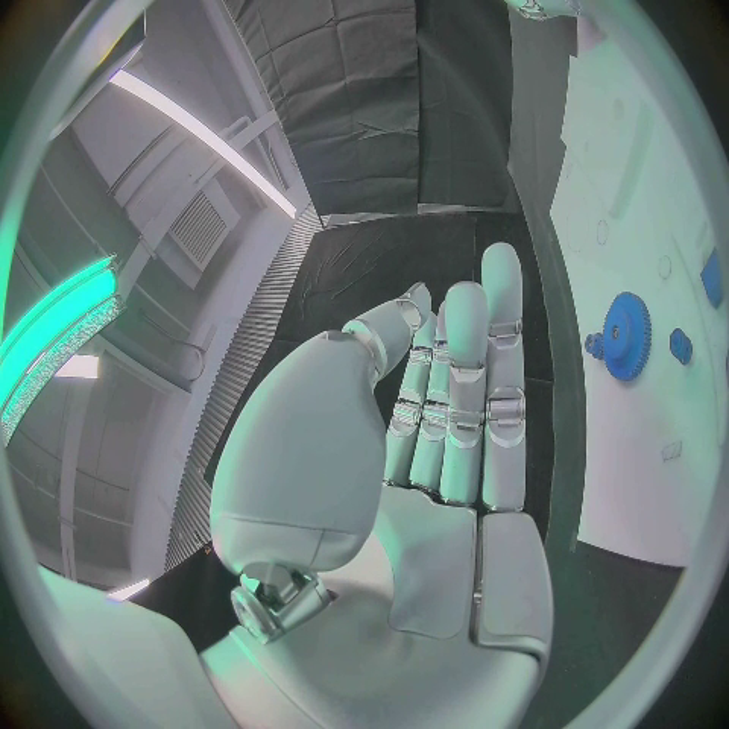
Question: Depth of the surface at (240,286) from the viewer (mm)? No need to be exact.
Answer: 1450 millimetres

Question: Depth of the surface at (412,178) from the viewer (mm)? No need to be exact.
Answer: 976 millimetres

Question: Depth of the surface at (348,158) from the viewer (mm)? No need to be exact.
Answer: 975 millimetres

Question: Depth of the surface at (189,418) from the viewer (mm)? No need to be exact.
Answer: 1055 millimetres

